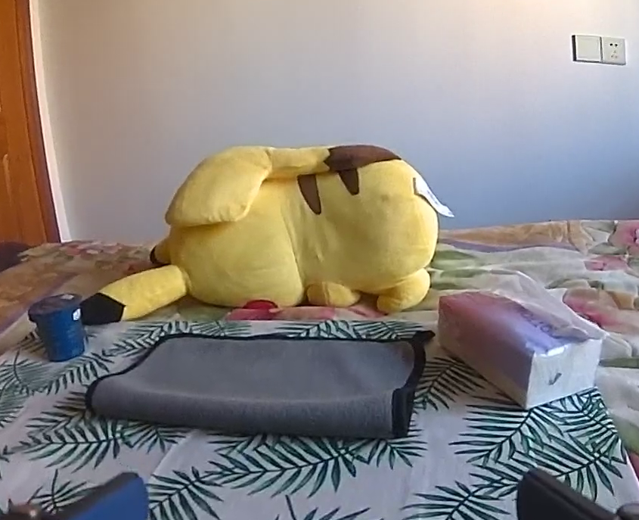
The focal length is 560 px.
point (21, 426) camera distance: 460mm
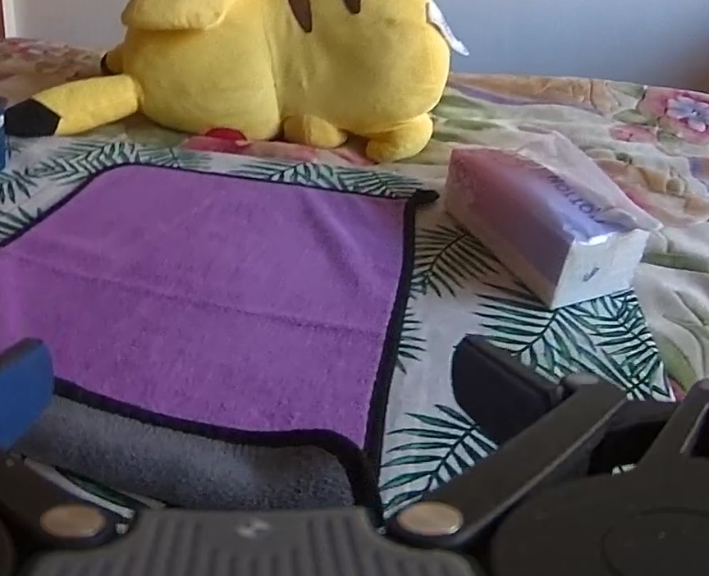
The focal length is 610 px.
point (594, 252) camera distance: 377mm
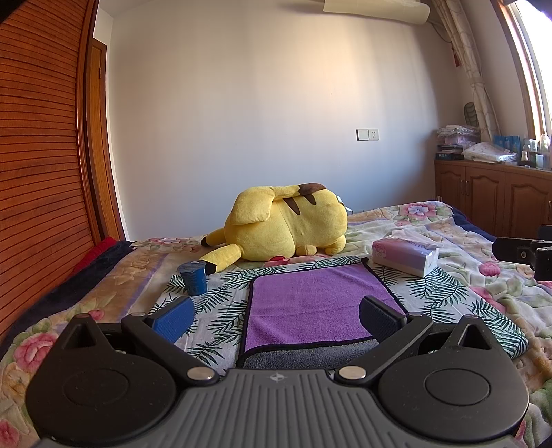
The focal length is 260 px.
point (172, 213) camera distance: 1737mm
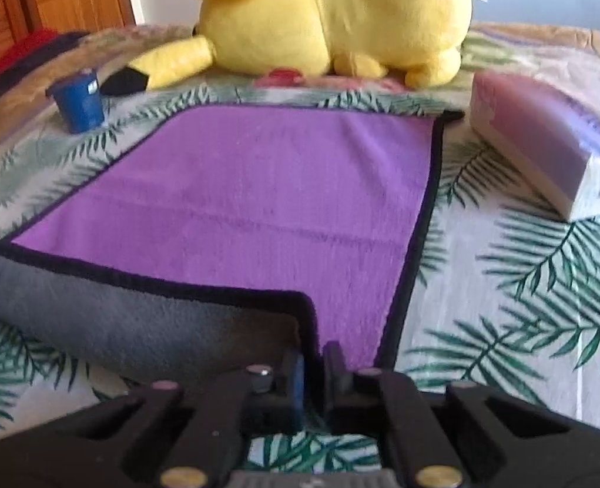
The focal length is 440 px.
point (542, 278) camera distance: 225mm
